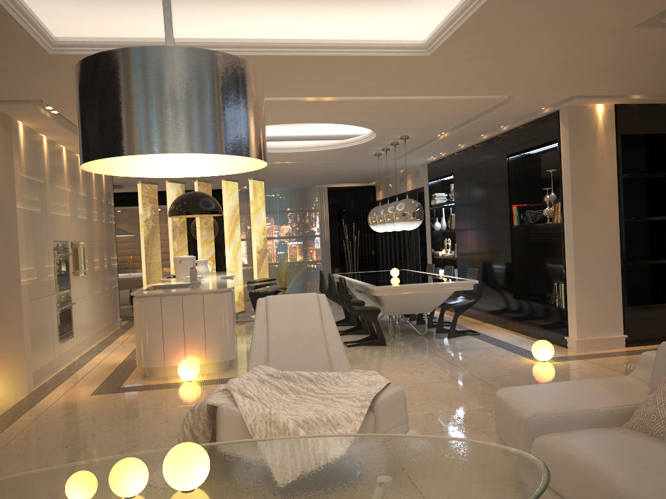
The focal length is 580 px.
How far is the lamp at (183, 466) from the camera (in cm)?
179.9
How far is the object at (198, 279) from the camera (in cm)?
732.6
